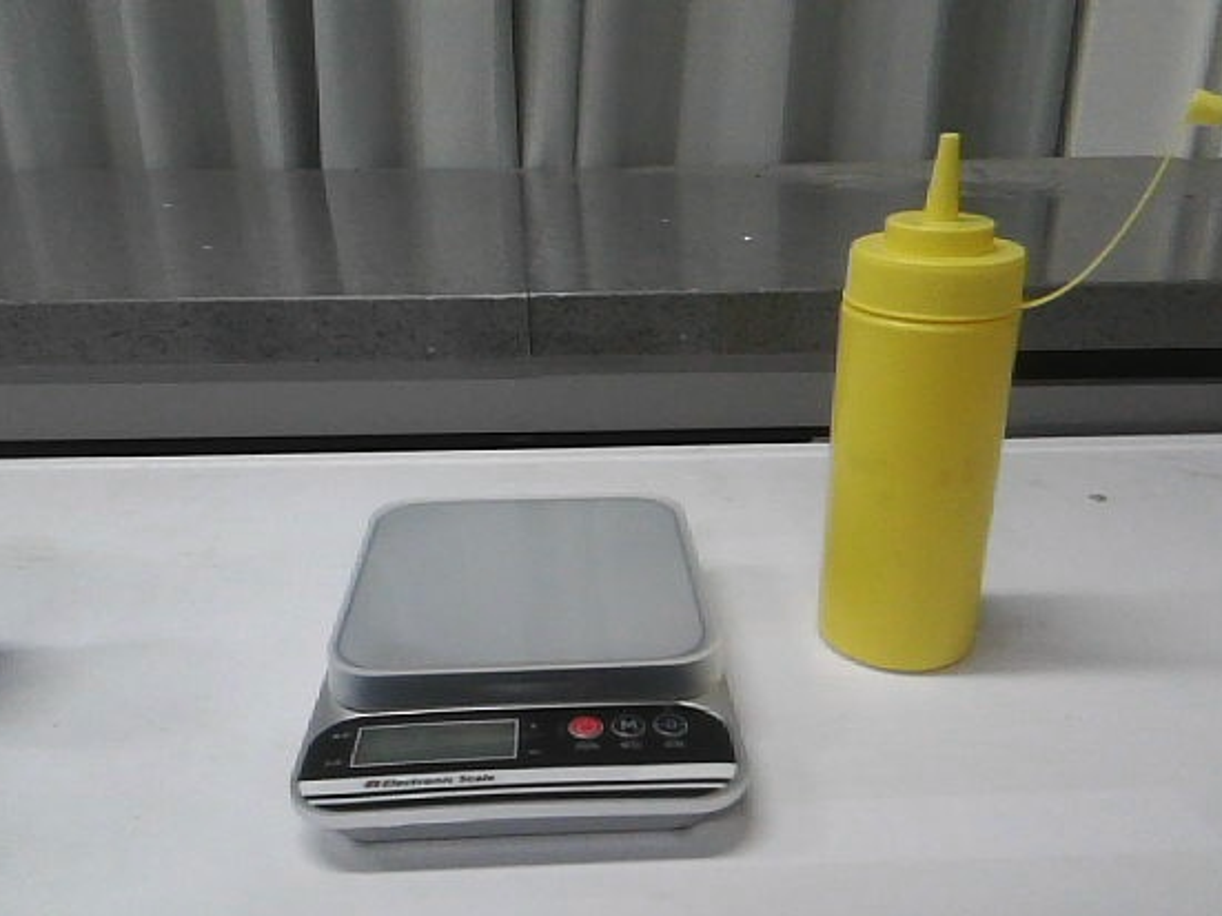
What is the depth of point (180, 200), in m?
1.232
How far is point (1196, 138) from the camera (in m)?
1.183
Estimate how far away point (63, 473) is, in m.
0.636
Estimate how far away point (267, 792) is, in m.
0.370
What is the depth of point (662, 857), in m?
0.340
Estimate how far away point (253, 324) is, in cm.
62.9
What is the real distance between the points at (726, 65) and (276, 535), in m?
0.892
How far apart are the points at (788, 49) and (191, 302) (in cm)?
80.0
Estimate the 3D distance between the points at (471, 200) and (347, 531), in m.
0.759
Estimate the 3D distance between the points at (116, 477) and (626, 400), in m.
0.302
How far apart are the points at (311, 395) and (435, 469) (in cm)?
9.8
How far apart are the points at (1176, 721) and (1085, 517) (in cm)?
18.3
